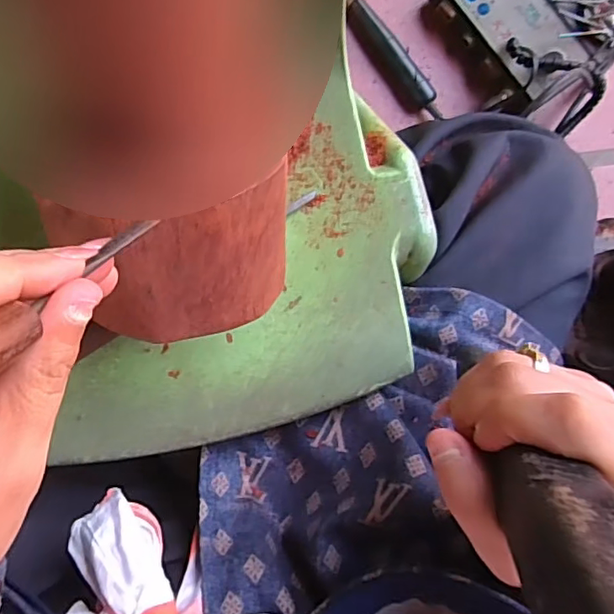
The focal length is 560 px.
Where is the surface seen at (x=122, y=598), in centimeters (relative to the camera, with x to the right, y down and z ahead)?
(-9.4, 14.5, 28.6)

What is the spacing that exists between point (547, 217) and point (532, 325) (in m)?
0.072

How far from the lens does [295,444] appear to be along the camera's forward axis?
368 mm

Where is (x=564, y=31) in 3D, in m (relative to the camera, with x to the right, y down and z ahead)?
(0.256, -0.276, 0.558)

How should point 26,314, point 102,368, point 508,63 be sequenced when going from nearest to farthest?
point 26,314
point 102,368
point 508,63

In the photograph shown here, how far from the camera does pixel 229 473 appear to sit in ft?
1.170

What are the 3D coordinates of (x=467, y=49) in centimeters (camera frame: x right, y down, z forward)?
(17.4, -28.2, 60.1)

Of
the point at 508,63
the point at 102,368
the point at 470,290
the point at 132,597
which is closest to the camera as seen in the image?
the point at 132,597

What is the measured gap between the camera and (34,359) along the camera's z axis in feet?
0.470

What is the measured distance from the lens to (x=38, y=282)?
0.140 metres

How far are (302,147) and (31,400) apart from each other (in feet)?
0.817

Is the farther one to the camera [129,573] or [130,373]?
[130,373]

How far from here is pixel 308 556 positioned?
0.329 metres

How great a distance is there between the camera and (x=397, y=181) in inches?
13.50

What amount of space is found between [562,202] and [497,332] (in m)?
0.100

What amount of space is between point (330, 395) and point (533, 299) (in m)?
0.151

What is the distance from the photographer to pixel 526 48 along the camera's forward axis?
1.854 feet

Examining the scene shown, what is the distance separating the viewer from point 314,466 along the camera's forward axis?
1.184ft

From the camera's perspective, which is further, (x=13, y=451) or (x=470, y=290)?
(x=470, y=290)

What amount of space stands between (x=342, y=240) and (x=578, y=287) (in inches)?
6.89

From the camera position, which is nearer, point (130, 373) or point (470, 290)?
point (130, 373)

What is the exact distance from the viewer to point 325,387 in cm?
34.0

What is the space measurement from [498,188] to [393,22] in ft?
1.089
